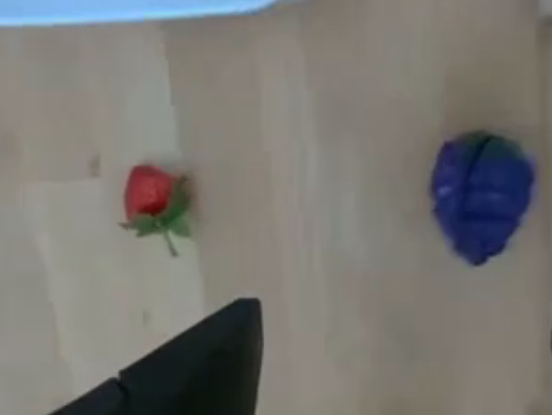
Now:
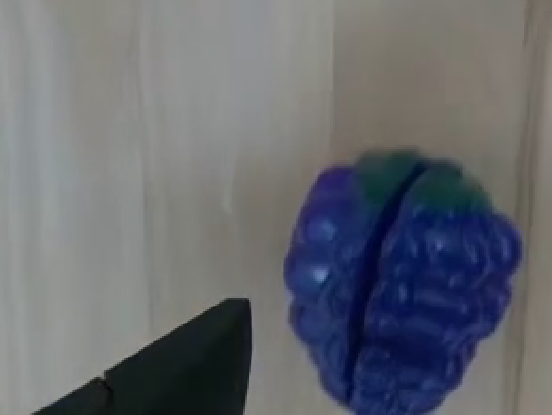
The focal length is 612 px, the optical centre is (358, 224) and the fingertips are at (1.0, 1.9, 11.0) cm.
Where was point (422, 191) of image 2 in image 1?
[488, 150]
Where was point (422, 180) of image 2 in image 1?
[489, 144]
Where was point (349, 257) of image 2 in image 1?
[458, 181]
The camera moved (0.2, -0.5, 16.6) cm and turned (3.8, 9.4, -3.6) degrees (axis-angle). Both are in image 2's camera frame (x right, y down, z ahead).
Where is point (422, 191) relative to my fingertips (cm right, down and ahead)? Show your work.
In image 1: (488, 150)
Lens distortion: small, but the point shifts too little to triangulate reliably
Estimated depth ≈ 12.2 cm
Right of the camera = (x − centre x) × depth ÷ focal length = (422 − 358) × 12.2 ÷ 612 = 1.3 cm
Down from the camera = (y − centre y) × depth ÷ focal length = (191 − 224) × 12.2 ÷ 612 = -0.7 cm
From the fingertips = (right, down, depth) − fingertips = (1.3, -0.7, 12.2) − (1.0, 1.9, 11.0) = (0.3, -2.6, 1.2) cm
Between the fingers? no
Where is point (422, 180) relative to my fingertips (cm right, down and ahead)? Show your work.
In image 1: (489, 144)
Lens distortion: small, but the point shifts too little to triangulate reliably
Estimated depth ≈ 12.5 cm
Right of the camera = (x − centre x) × depth ÷ focal length = (422 − 358) × 12.5 ÷ 612 = 1.3 cm
Down from the camera = (y − centre y) × depth ÷ focal length = (180 − 224) × 12.5 ÷ 612 = -0.9 cm
From the fingertips = (right, down, depth) − fingertips = (1.3, -0.9, 12.5) − (1.0, 1.9, 11.0) = (0.3, -2.8, 1.5) cm
Between the fingers? no
